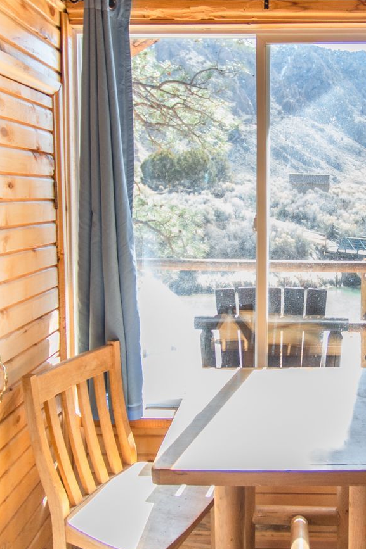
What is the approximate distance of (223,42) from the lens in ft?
8.17

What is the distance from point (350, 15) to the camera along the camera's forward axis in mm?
2274

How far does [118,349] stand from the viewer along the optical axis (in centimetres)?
238

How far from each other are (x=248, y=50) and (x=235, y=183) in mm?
581

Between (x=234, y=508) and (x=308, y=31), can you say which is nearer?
(x=234, y=508)

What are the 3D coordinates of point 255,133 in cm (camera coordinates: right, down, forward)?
(33, -63, 252)

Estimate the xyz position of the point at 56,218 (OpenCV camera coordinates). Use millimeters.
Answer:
(-509, -239, 2482)

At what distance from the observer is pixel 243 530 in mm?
1758

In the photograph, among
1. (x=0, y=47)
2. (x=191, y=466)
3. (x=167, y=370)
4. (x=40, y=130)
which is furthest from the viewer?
(x=167, y=370)

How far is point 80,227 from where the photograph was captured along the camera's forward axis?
238cm

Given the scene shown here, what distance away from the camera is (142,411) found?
2.50 meters

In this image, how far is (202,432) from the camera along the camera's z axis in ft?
5.92

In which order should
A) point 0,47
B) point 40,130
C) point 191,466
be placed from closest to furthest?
1. point 191,466
2. point 0,47
3. point 40,130

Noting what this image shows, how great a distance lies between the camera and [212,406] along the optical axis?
6.62 ft

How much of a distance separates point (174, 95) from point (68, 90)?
17.7 inches

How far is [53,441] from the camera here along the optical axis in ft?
6.97

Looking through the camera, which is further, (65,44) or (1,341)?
(65,44)

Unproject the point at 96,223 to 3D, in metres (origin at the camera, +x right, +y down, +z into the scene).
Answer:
(-0.33, -0.21, 2.38)

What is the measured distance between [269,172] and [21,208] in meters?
1.04

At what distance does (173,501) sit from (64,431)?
549 millimetres

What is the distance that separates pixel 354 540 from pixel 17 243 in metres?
1.46

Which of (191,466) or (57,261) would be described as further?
(57,261)

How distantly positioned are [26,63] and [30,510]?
1629 millimetres
